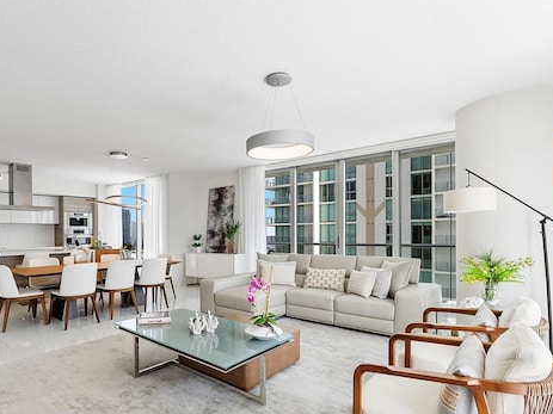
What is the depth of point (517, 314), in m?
2.082
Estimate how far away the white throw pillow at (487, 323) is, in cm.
232.0
